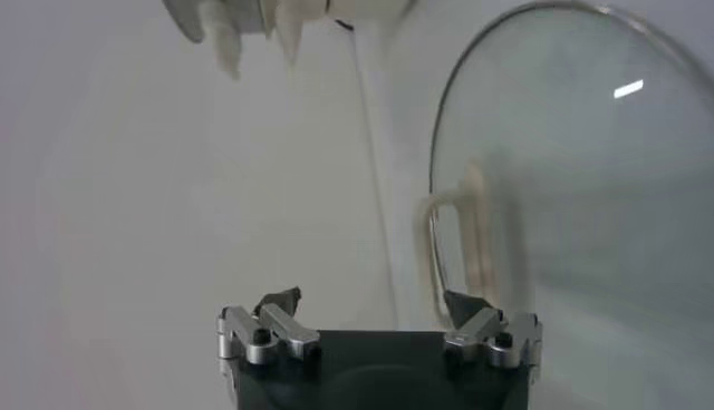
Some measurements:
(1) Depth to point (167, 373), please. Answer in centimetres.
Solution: 56.9 cm
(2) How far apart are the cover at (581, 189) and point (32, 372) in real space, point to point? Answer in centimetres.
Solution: 74.2 cm
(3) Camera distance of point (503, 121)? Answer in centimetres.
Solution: 26.2 cm
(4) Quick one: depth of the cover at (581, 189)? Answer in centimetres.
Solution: 20.3 cm
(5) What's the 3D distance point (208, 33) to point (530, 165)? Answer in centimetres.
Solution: 26.7 cm
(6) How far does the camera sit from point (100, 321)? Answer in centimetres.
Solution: 55.6 cm
